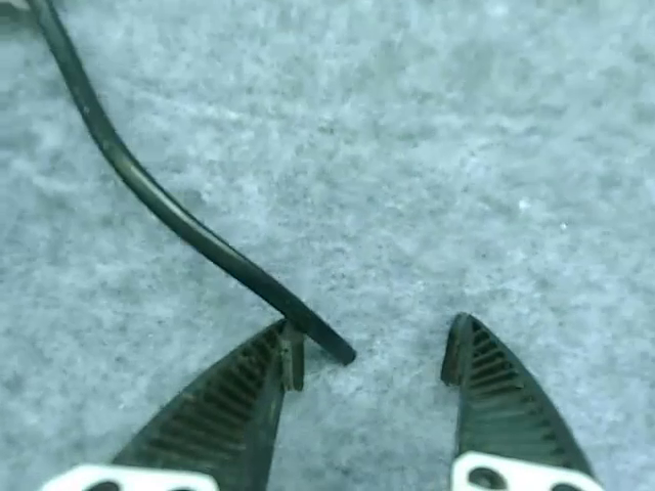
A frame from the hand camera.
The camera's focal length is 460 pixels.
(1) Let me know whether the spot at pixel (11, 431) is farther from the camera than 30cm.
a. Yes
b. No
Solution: b
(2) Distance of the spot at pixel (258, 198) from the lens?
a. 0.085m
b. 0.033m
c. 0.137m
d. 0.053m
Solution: c
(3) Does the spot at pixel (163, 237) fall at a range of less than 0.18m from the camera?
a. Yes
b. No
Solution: a
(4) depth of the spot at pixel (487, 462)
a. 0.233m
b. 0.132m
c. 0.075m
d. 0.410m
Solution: c
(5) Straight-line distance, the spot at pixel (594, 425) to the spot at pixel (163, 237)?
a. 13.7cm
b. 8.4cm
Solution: a
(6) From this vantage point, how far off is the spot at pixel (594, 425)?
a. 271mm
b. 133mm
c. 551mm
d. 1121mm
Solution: b
